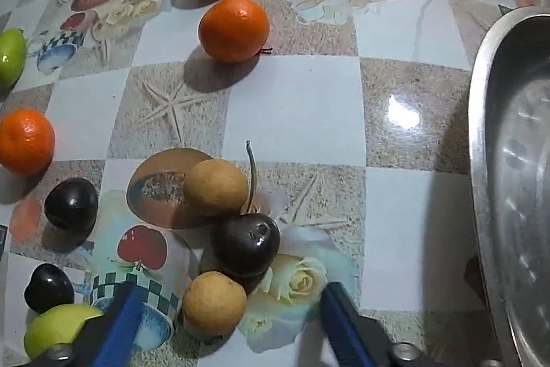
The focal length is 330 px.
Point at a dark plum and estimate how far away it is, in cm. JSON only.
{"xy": [245, 244], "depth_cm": 12.2}
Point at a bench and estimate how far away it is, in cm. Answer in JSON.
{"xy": [283, 114], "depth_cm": 15.1}
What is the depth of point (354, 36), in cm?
15.2
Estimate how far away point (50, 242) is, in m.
0.167
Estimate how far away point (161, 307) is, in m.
0.143
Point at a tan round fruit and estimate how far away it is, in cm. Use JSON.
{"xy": [214, 301], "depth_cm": 11.7}
